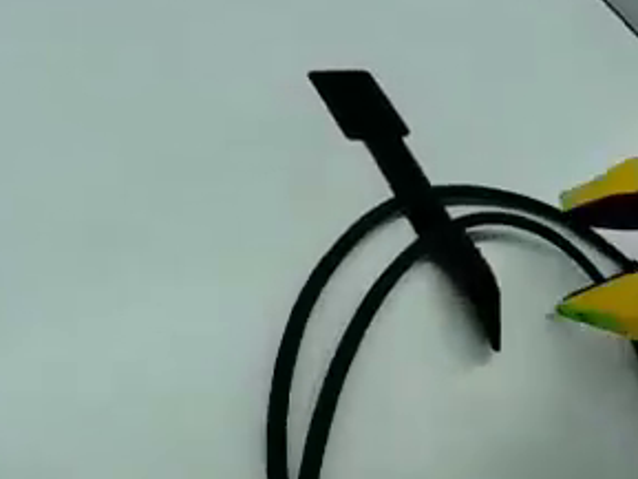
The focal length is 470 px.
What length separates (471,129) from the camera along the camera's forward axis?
223mm

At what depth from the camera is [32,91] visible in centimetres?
16.1

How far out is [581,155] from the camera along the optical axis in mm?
255

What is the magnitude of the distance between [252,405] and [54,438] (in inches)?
2.27

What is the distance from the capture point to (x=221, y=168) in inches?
6.44

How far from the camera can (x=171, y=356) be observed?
0.409 ft

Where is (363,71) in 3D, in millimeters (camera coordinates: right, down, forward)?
(22, -83, 218)

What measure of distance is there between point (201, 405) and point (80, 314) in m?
0.04

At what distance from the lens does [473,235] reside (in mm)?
185

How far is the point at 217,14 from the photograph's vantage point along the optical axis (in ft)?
0.71

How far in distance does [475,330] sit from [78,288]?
5.34 inches

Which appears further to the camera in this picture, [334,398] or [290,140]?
[290,140]

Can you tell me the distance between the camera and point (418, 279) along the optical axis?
6.47 inches

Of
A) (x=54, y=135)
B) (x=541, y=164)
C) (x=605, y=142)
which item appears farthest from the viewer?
(x=605, y=142)

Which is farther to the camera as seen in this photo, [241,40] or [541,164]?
[541,164]

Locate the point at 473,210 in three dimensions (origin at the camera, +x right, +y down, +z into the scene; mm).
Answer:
(65, -14, 189)

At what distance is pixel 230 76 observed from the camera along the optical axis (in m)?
0.19

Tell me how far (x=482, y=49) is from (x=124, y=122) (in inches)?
8.96

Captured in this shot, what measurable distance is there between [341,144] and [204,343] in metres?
0.10

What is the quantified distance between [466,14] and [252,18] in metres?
0.17

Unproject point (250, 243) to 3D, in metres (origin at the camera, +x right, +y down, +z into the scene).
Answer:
(-0.022, 0.001, 0.151)

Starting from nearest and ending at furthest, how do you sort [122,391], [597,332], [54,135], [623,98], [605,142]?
[122,391] → [54,135] → [597,332] → [605,142] → [623,98]

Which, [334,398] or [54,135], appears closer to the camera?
[334,398]
